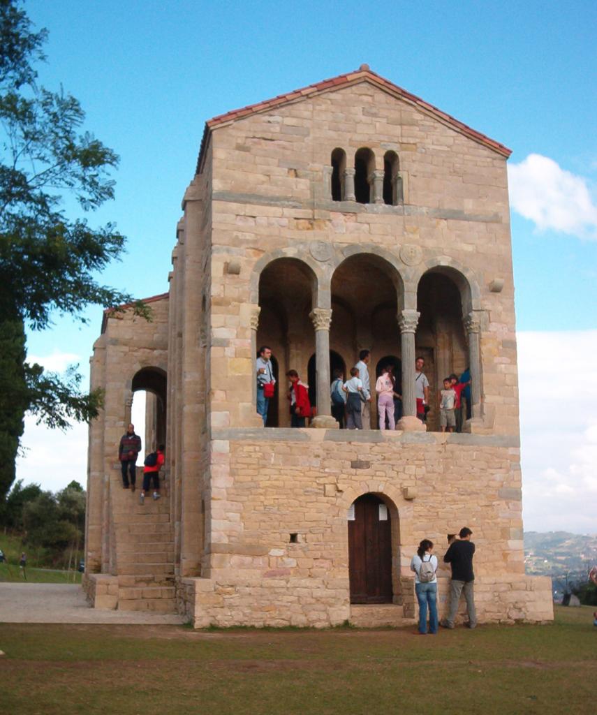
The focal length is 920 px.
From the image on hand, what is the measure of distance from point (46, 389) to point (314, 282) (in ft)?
24.0

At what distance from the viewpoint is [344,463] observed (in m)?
18.5

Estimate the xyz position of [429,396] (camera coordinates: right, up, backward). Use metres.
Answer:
(3.25, -0.98, -22.72)

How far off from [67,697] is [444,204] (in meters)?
14.0

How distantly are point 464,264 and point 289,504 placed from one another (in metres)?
6.69

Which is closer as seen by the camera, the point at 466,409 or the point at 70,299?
the point at 70,299

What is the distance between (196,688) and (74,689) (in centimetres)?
140

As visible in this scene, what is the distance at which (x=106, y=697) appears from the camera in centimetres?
1005

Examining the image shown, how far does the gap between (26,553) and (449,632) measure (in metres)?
36.1

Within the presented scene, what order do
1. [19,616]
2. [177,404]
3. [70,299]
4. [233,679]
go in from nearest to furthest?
[233,679], [70,299], [19,616], [177,404]

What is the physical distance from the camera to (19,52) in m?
14.4

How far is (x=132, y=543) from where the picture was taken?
70.9 feet

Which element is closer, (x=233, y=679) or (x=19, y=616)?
(x=233, y=679)

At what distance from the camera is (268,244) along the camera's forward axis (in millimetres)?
19281

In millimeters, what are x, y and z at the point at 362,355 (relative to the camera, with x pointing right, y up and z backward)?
(1448, 39, -20672)

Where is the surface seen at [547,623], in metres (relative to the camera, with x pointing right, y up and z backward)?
(5.06, -5.40, -18.59)

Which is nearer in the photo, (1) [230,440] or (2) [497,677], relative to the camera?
(2) [497,677]

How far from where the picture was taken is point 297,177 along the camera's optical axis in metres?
19.8

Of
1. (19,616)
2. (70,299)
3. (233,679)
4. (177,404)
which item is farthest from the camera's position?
(177,404)

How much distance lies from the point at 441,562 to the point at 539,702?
8264 millimetres

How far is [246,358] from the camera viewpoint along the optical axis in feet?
61.4

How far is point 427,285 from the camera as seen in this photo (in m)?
22.4

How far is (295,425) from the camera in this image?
2041cm
